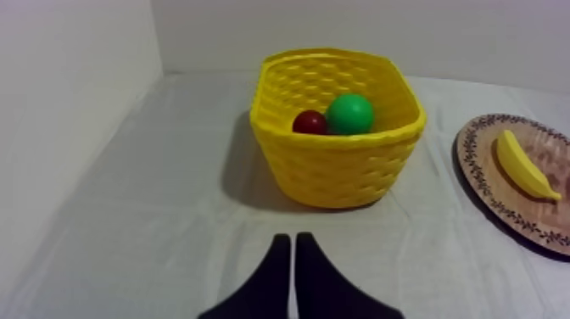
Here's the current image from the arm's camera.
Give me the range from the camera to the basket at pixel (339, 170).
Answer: 31.6 cm
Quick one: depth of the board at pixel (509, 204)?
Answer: 34.2 cm
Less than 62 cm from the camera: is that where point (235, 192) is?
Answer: Yes
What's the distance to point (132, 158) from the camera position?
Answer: 47.1 cm
